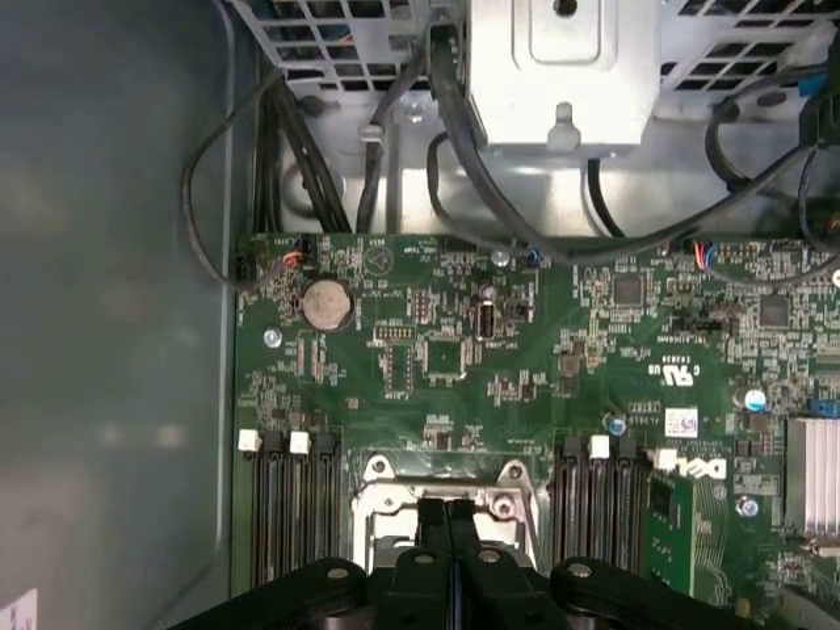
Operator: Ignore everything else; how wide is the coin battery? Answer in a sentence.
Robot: Width-wise, the coin battery comes in at 0.020 metres.
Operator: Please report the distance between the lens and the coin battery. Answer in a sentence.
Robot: The coin battery appears at a camera distance of 0.212 metres.
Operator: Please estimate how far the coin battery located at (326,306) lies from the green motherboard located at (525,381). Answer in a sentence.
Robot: The segment joining the coin battery and the green motherboard has a length of 0.087 metres.
